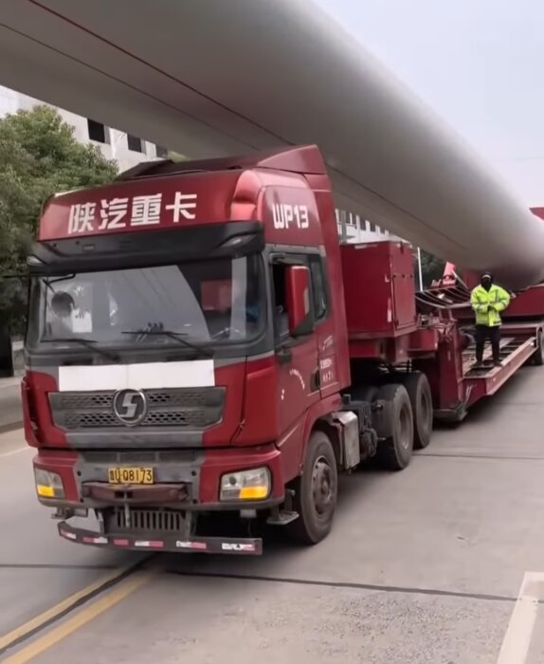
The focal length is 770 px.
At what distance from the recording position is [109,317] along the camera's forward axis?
17.4 feet

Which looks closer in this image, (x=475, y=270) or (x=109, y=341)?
(x=109, y=341)

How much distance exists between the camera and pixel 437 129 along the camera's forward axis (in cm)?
942

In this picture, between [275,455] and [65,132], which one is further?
[65,132]

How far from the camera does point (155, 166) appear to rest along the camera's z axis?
6578mm

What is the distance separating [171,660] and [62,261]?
2.78 metres

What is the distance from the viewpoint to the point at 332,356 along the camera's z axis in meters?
6.29

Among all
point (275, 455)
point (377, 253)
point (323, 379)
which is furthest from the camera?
point (377, 253)

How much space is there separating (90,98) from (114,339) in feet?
7.38

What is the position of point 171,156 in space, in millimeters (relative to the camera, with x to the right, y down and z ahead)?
(-3596, -6230, 27484)

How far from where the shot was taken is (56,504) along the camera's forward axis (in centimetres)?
540

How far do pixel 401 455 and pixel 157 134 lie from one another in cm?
412

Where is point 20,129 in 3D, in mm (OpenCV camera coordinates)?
(-6020, -4841, 18453)

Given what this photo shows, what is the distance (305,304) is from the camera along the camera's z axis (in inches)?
211

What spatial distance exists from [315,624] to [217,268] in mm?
2317

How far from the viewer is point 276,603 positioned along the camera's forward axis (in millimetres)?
4883

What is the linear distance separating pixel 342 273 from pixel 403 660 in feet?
13.3

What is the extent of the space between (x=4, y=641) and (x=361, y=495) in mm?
3714

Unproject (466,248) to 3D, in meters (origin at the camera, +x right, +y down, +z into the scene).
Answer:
(3.24, -1.39, 12.81)

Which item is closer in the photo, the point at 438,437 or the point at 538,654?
the point at 538,654

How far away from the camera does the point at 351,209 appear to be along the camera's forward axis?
10.6m

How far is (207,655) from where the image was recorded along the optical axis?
4223 millimetres

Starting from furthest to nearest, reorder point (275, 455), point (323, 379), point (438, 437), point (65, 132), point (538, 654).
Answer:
1. point (65, 132)
2. point (438, 437)
3. point (323, 379)
4. point (275, 455)
5. point (538, 654)
